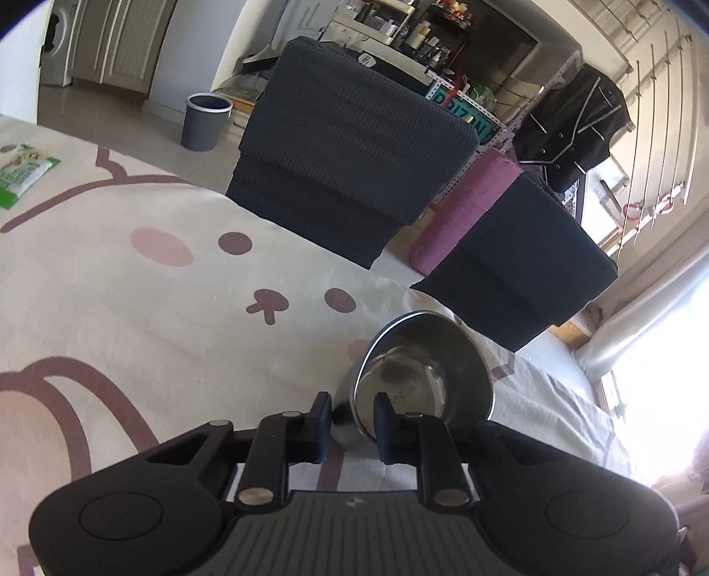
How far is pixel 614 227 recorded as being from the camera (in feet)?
4.922

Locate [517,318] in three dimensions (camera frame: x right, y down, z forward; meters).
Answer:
(0.457, -0.015, 0.842)

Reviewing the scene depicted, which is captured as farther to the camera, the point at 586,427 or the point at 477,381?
the point at 586,427

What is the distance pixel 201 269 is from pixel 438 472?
19.2cm

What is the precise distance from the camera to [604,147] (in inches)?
44.55

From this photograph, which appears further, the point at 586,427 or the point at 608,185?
the point at 608,185

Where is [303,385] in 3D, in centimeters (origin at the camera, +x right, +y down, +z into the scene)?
(-2.9, 3.7, 19.4)

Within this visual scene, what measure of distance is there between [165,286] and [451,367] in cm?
19.3

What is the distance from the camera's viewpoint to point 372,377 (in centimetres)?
20.8

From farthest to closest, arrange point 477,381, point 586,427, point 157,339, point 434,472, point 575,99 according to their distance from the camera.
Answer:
point 575,99
point 586,427
point 477,381
point 157,339
point 434,472

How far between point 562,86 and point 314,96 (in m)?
1.394

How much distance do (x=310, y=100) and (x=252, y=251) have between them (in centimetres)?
40.3

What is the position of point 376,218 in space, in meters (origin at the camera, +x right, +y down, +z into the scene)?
(0.049, -0.219, 0.664)

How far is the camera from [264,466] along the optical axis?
2.74 inches

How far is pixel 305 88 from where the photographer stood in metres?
0.450

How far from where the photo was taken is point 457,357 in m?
0.213

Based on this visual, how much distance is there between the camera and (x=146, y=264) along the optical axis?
181 millimetres

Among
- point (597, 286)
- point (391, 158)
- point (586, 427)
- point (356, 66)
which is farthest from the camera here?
point (597, 286)

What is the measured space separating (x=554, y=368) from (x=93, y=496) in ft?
7.947

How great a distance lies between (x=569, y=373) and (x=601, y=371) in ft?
1.460

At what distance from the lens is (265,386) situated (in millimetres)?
182

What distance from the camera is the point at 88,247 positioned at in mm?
162

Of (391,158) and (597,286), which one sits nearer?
(391,158)
